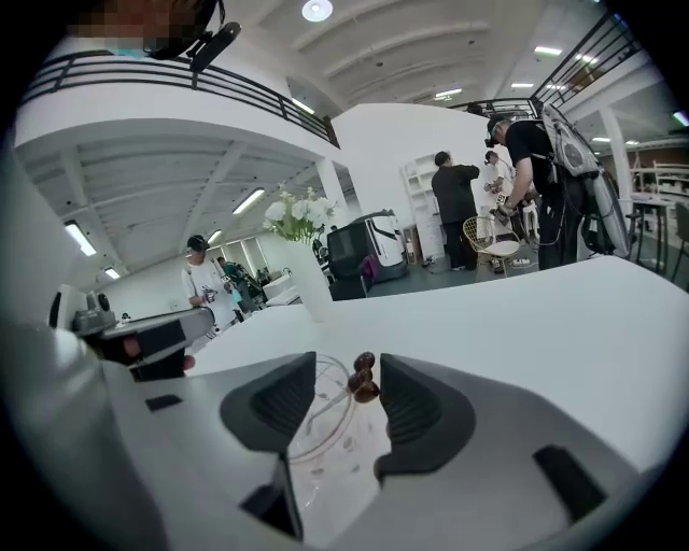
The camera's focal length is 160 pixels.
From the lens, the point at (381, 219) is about 96 in away.
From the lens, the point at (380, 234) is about 97 in away.
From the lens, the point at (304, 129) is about 90 in away.
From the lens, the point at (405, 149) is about 109 in away.
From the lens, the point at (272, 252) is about 236 in away.
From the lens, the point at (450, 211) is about 71 in away.
